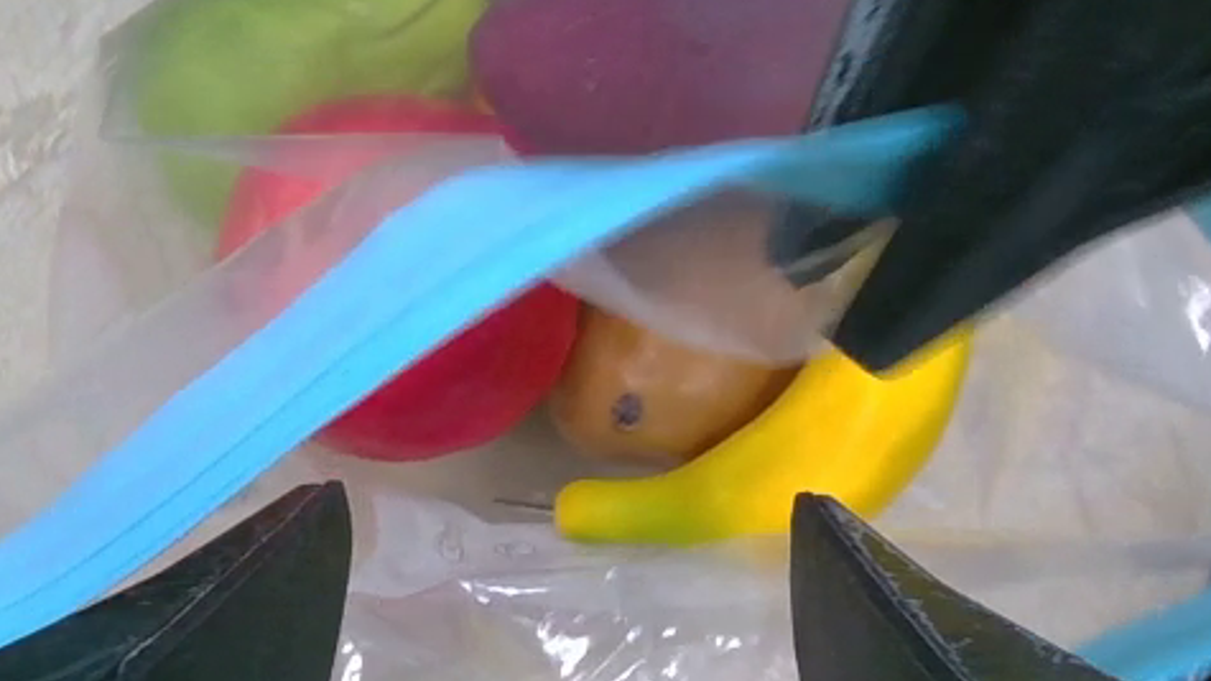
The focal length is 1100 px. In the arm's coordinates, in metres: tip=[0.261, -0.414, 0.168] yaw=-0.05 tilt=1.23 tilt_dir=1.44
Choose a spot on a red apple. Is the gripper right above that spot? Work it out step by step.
Red apple: pixel (452, 404)
Going straight down, the gripper lands at: (465, 643)
Gap right in the picture ≈ -0.012 m
Gap up in the picture ≈ 0.038 m
Picture right, in the arm's axes = (cos(yaw), sin(yaw)) = (cos(-0.05), sin(-0.05)) = (0.999, -0.050)
Picture up, in the arm's axes = (-sin(yaw), cos(yaw)) = (0.050, 0.999)
Move = gap right · picture right + gap up · picture up = -0.012 · (0.999, -0.050) + 0.038 · (0.050, 0.999) = (-0.010, 0.039) m
Target = tip + move = (0.261, -0.414) + (-0.010, 0.039) = (0.251, -0.375) m
Length of the move = √((-0.010)² + 0.039²) = 0.040 m
Lined up (within 0.02 m)? 0.040 ≥ 0.02, so no
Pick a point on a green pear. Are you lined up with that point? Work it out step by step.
Green pear: pixel (302, 29)
Going straight down, the gripper lands at: (465, 643)
Gap right in the picture ≈ -0.052 m
Gap up in the picture ≈ 0.130 m
Picture right, in the arm's axes = (cos(yaw), sin(yaw)) = (cos(-0.05), sin(-0.05)) = (0.999, -0.050)
Picture up, in the arm's axes = (-sin(yaw), cos(yaw)) = (0.050, 0.999)
Move = gap right · picture right + gap up · picture up = -0.052 · (0.999, -0.050) + 0.130 · (0.050, 0.999) = (-0.045, 0.132) m
Target = tip + move = (0.261, -0.414) + (-0.045, 0.132) = (0.216, -0.282) m
Length of the move = √((-0.045)² + 0.132²) = 0.139 m
Lined up (within 0.02 m)? 0.139 ≥ 0.02, so no
